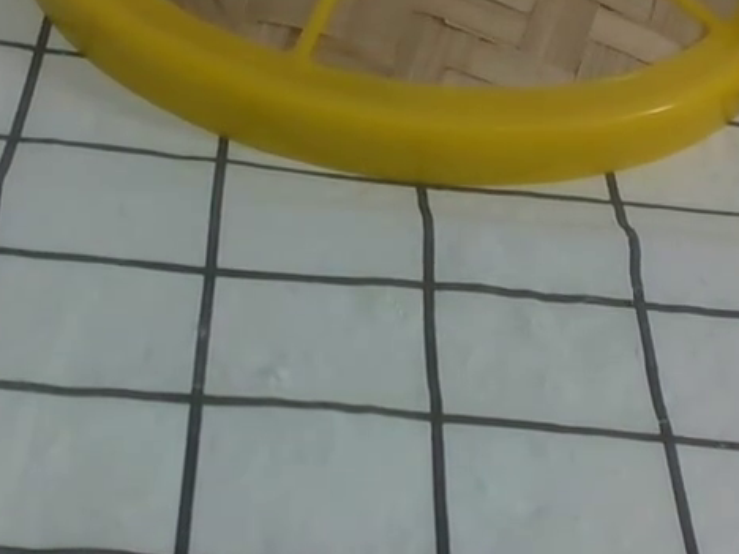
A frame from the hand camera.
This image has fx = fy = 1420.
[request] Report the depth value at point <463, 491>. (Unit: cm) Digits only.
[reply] 26.9
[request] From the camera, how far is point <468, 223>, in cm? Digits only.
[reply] 33.1
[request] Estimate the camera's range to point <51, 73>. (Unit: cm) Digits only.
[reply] 35.2
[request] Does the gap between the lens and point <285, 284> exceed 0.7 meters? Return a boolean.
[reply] False
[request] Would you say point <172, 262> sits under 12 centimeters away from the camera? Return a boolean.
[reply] False
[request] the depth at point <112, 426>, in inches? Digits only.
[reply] 10.6
